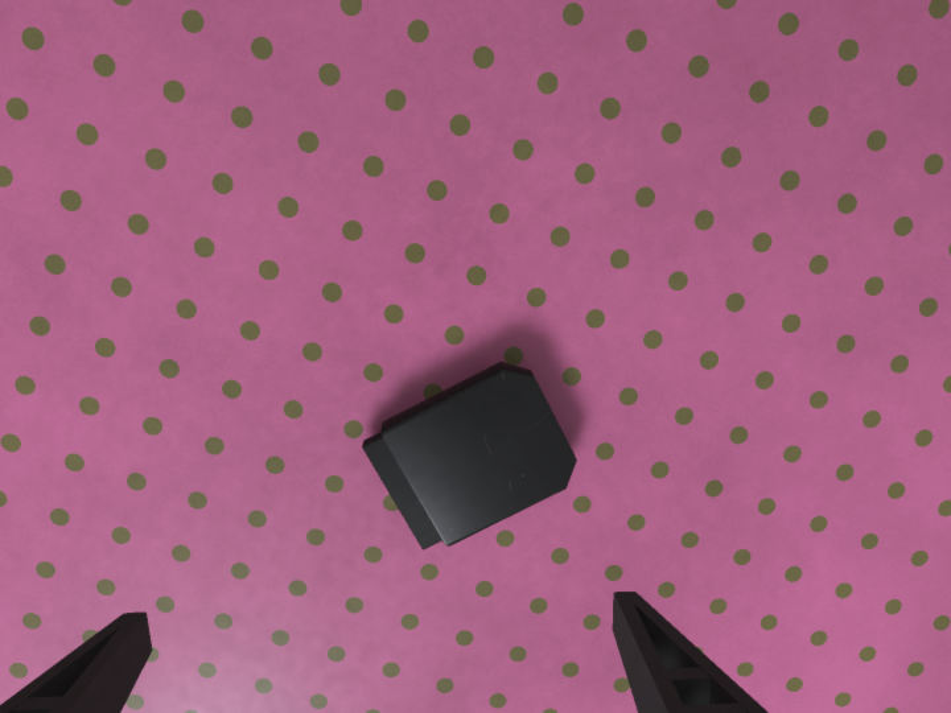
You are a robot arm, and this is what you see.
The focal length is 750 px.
[request] Estimate how far the plug seen at (472, 454) sits to the left or right of the gripper tips. Give it in meters.
[reply] right 0.015 metres
[request] Find the gripper displacement, left-right and up-down in the camera view, that aligns it with the spot at pixel (773, 3). Give it in meters.
[reply] right 0.088 metres, up 0.095 metres
[request] The spot at pixel (12, 683): nearer than 0.4 metres to the end effector's fingertips? (Y/N)
[reply] Y
[request] Gripper pointing at the spot at pixel (469, 420) with under 0.03 metres of offset from its axis? (Y/N)
[reply] Y
[request] Depth of the plug seen at (472, 454) from the viewer in meters?
[reply] 0.195 metres
[request] Ignoring left-right and up-down, how far ahead of the fingers along the approach axis is the spot at pixel (469, 420) in meters?
[reply] 0.095 metres
